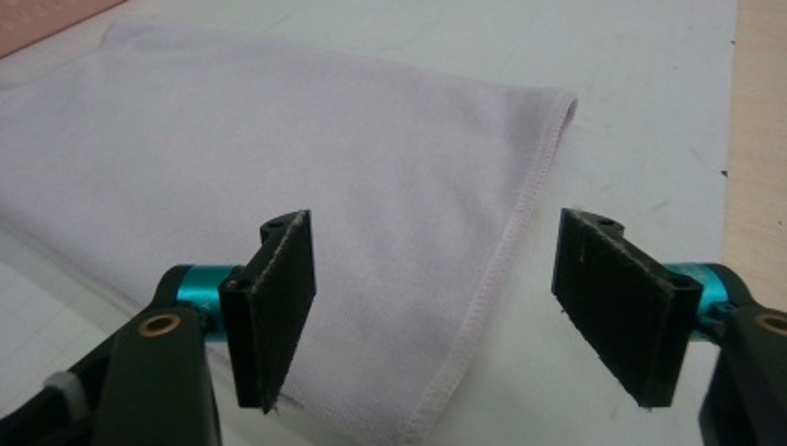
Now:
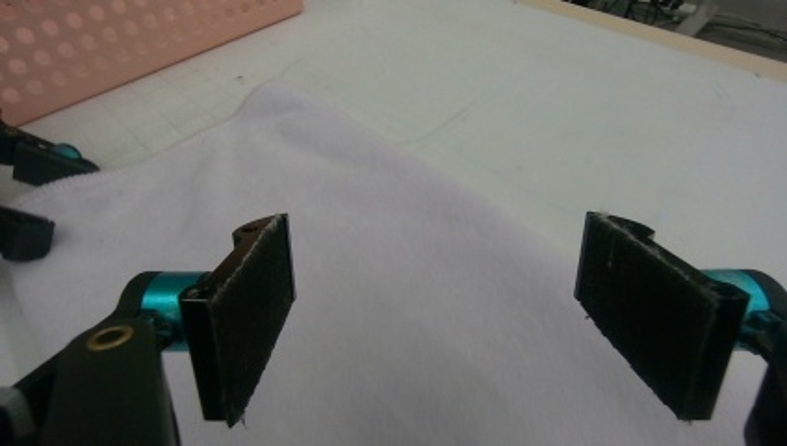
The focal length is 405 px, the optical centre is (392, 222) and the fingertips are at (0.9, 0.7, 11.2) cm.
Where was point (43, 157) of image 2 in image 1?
out of view
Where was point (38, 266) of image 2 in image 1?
out of view
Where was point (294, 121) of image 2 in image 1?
[148, 37]
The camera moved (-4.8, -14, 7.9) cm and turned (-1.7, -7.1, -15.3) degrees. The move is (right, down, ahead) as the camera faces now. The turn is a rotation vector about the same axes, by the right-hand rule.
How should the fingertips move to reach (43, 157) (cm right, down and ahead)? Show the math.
In image 1: out of view, so can't triangulate
Estimated depth ≈ 22.5 cm
Right of the camera ≈ -19.6 cm
Down from the camera ≈ -3.7 cm
Offset = (right, down, depth) − fingertips = (-19.6, -3.7, 22.5) − (0.9, 0.7, 11.2) = (-20.5, -4.4, 11.3) cm
If I closed now, would that point be between the fingertips? no
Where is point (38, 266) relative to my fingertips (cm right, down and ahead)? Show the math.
In image 1: out of view, so can't triangulate
Estimated depth ≈ 20.8 cm
Right of the camera ≈ -18.4 cm
Down from the camera ≈ 2.3 cm
Offset = (right, down, depth) − fingertips = (-18.4, 2.3, 20.8) − (0.9, 0.7, 11.2) = (-19.3, 1.6, 9.6) cm
If I closed now, would that point be between the fingertips? no
